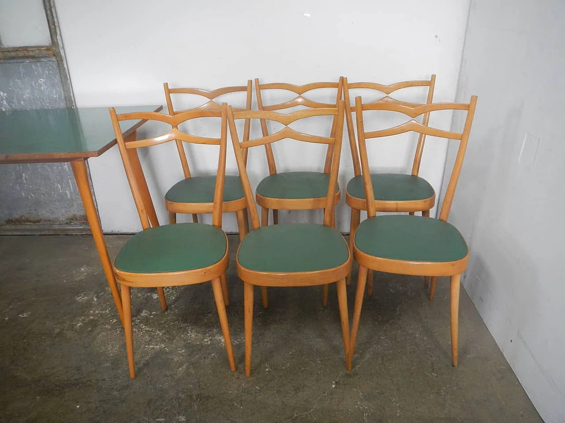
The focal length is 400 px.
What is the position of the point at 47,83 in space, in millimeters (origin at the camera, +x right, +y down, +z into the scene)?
(-1343, -734, 2295)

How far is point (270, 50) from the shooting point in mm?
2174

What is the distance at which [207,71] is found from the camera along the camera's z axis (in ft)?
7.32

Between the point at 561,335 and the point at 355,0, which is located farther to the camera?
the point at 355,0

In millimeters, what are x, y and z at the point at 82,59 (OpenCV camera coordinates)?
(-1116, -852, 2248)

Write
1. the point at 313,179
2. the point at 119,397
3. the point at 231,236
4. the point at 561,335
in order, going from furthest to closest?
the point at 231,236 > the point at 313,179 > the point at 119,397 > the point at 561,335

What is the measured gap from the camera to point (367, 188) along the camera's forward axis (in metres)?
1.64

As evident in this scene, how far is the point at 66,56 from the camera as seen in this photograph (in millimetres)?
2244

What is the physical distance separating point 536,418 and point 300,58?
189 centimetres

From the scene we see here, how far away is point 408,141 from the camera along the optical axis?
2336 mm

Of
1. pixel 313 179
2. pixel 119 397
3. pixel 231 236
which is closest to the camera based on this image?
pixel 119 397

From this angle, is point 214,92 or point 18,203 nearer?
point 214,92

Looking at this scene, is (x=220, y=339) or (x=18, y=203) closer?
(x=220, y=339)

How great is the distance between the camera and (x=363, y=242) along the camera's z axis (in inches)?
58.7

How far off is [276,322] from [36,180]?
6.07 ft

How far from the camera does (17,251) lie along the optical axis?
251 cm

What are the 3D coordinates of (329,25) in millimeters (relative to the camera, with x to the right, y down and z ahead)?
(245, -980, 2113)

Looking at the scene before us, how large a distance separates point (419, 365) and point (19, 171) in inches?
100

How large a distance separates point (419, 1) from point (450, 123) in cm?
66

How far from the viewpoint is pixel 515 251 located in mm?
1520

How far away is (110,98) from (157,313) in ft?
4.19

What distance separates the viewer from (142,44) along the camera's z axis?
2201 mm

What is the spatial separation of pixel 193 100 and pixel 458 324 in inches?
70.8
